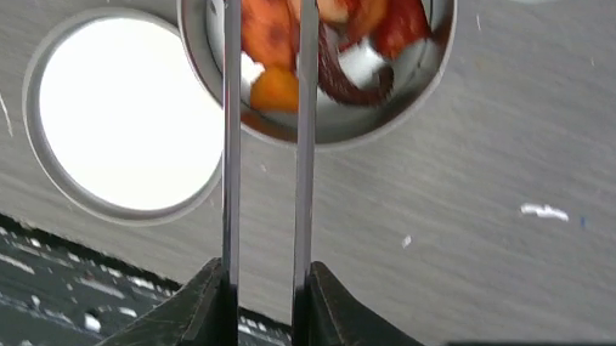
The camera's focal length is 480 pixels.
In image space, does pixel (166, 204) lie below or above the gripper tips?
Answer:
above
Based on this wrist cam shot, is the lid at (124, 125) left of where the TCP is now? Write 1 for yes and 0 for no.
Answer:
1
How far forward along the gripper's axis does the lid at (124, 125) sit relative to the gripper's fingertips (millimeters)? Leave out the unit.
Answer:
168
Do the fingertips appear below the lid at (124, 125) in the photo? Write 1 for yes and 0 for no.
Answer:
1
